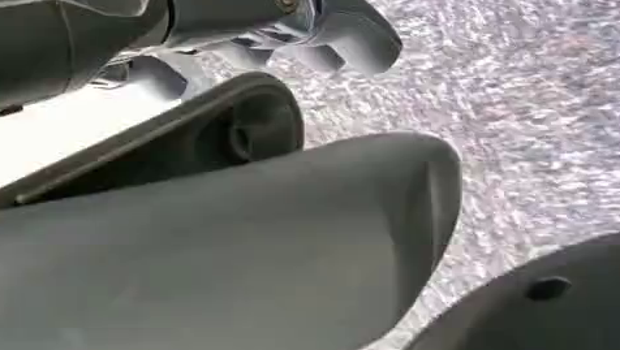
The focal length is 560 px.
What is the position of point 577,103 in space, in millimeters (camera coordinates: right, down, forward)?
(296, -79, 661)

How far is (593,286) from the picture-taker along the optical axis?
0.376 feet

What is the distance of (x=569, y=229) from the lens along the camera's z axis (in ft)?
2.485

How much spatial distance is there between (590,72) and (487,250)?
1.039 ft

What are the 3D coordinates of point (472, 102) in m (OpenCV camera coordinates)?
(0.203, -0.091, 0.743)

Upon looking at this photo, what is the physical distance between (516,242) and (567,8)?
1.111ft

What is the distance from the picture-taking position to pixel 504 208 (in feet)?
2.627

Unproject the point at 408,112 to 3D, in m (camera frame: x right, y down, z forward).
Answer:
(0.135, -0.086, 0.810)

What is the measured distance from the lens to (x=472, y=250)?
877 millimetres

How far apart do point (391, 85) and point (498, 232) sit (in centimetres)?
26.1

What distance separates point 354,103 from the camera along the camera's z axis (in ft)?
2.821

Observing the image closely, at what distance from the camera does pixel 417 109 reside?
2.625ft

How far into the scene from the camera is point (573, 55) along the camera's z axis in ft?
2.085

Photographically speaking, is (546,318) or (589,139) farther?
(589,139)

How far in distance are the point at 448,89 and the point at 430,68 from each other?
0.036m

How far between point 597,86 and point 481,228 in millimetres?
274

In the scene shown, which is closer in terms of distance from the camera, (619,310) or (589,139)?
(619,310)

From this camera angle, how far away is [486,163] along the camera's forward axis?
2.557 ft

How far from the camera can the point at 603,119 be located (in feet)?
2.145

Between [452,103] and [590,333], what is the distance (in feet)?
2.233
